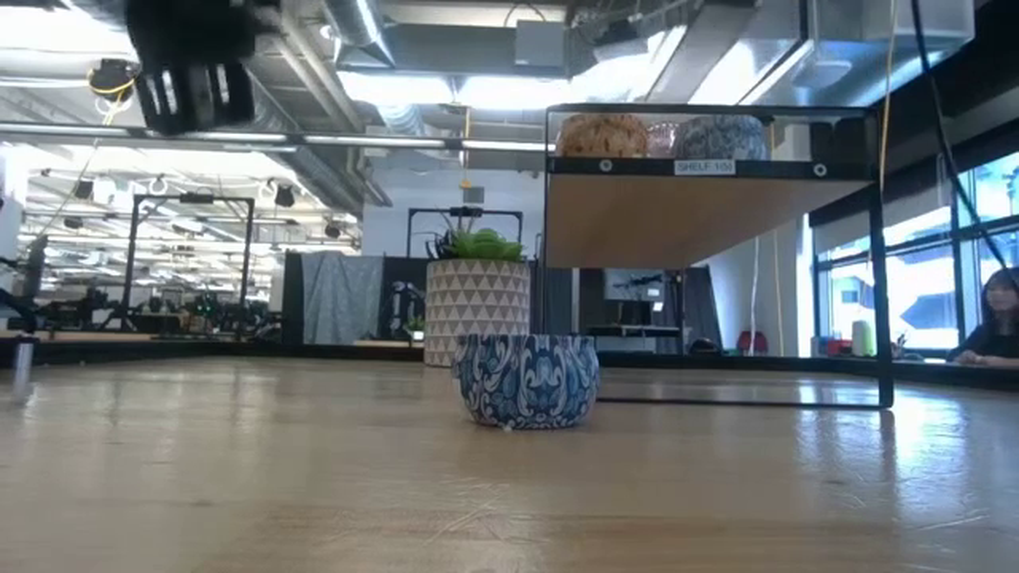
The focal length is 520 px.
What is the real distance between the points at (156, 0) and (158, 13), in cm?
1.7
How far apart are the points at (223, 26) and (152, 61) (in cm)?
5.6
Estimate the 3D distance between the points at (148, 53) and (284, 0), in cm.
9.8
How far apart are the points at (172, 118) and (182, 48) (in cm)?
5.0
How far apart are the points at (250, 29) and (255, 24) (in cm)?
0.3
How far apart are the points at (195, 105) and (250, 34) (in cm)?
10.2
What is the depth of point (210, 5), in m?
0.239
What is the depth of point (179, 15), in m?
0.227
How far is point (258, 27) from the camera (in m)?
0.218
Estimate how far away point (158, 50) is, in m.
0.249
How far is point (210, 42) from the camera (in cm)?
26.6
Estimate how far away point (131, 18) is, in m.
0.237
